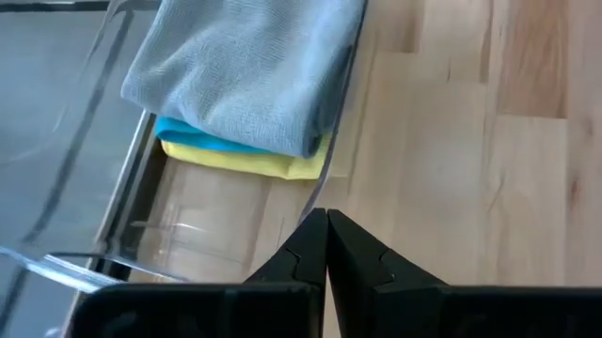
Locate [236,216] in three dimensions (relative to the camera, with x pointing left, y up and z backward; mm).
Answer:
(48, -32, -220)

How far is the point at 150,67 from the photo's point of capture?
206 millimetres

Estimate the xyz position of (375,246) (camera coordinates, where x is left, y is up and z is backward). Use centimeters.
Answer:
(-1.8, -1.8, -7.5)

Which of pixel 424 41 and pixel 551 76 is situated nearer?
pixel 551 76

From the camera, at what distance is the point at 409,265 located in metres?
0.066

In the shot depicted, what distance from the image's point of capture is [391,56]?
8.81 inches

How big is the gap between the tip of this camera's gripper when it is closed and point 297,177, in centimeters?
9.9

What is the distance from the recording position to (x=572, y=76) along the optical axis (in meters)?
0.187

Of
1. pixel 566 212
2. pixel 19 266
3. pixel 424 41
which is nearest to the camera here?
pixel 566 212

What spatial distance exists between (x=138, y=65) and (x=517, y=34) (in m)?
0.258

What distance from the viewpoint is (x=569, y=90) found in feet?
0.607

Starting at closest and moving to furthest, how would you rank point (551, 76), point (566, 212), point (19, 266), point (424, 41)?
point (566, 212) → point (551, 76) → point (424, 41) → point (19, 266)

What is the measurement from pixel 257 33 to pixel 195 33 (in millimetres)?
46

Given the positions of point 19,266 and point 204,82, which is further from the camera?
point 19,266

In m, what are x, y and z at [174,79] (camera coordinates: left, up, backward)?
(0.086, 0.062, -0.204)

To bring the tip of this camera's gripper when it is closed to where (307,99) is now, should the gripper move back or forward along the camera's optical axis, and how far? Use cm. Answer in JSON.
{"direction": "forward", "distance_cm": 6.5}

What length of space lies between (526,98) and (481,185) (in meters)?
0.064

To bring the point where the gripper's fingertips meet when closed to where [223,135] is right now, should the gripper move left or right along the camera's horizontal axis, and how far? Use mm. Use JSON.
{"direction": "left", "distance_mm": 61}

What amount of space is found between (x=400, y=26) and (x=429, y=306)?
0.235 m

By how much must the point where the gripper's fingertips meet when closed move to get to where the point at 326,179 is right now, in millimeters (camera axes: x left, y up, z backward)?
(-6, 13, -100)

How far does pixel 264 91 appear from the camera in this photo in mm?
188

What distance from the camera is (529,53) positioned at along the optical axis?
19.8 cm

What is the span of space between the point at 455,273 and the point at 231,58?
7.49 inches

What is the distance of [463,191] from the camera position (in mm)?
186

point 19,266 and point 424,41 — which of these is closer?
point 424,41

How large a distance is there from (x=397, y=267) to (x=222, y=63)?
0.177 metres

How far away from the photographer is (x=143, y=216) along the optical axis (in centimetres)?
23.7
